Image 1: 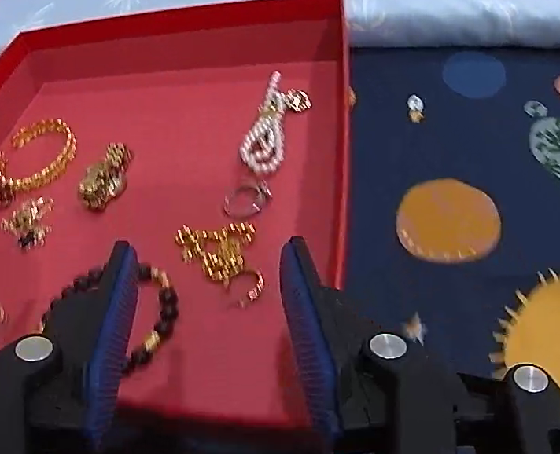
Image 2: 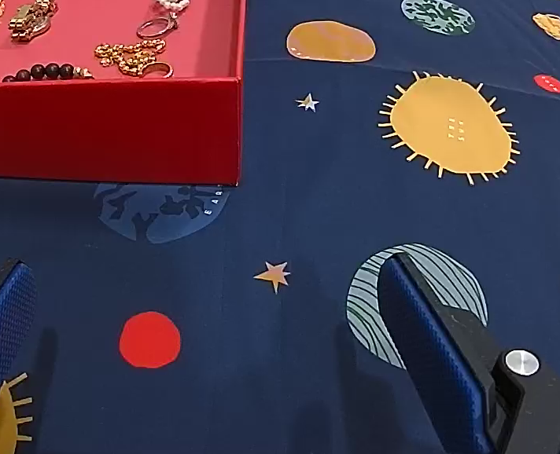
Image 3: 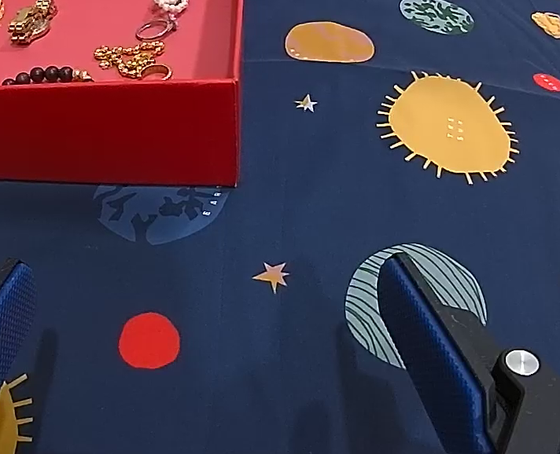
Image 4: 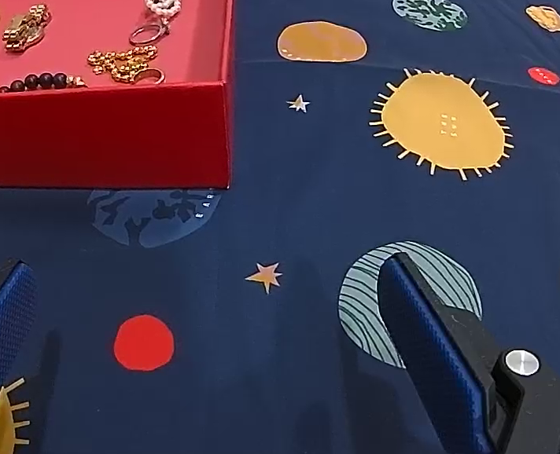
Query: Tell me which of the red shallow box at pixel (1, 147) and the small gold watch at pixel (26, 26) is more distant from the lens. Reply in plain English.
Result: Of the two, the red shallow box at pixel (1, 147) and the small gold watch at pixel (26, 26), the farther is the small gold watch.
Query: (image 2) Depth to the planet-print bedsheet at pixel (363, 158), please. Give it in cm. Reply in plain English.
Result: The camera is separated from the planet-print bedsheet at pixel (363, 158) by 19.8 cm.
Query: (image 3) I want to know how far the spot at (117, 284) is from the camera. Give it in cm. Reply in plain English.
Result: The spot at (117, 284) lies at roughly 15.7 cm from the camera.
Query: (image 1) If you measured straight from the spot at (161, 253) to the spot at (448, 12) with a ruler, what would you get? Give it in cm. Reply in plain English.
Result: The real-world distance between the spot at (161, 253) and the spot at (448, 12) is approximately 22.2 cm.
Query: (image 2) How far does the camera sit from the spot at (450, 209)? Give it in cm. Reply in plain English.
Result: Along the camera's viewing axis, the spot at (450, 209) is 18.5 cm out.
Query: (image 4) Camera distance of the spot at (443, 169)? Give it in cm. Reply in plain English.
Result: The depth at the spot at (443, 169) is 19.6 cm.
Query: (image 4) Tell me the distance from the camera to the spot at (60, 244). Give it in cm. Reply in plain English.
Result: From the look of it, the spot at (60, 244) is 16.6 cm from the camera.
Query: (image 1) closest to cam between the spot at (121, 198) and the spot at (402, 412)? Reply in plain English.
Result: For the spot at (121, 198) versus the spot at (402, 412), closer to the camera is the spot at (402, 412).
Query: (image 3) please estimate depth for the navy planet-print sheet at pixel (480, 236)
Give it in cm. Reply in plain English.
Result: The navy planet-print sheet at pixel (480, 236) sits 17.8 cm from the camera.
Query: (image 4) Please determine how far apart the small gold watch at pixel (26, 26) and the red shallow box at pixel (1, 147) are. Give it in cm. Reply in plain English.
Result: The distance of the small gold watch at pixel (26, 26) from the red shallow box at pixel (1, 147) is about 13.6 cm.
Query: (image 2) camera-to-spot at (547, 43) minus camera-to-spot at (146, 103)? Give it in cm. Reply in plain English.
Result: The spot at (547, 43) is farther from the camera than the spot at (146, 103) by 12.8 cm.
